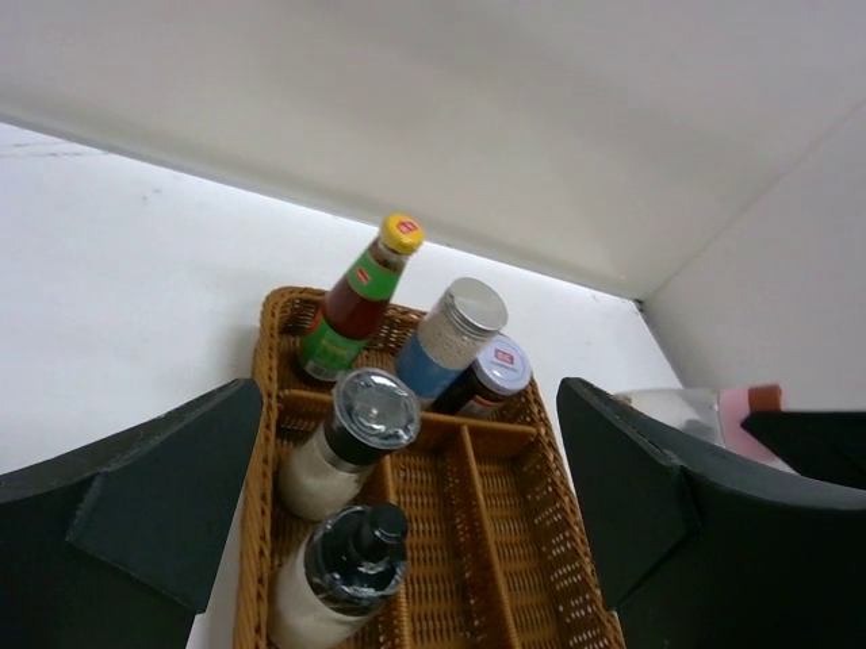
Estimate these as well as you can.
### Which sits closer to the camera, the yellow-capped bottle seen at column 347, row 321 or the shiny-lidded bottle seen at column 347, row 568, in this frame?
the shiny-lidded bottle

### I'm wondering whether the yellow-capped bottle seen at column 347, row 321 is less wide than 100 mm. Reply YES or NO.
YES

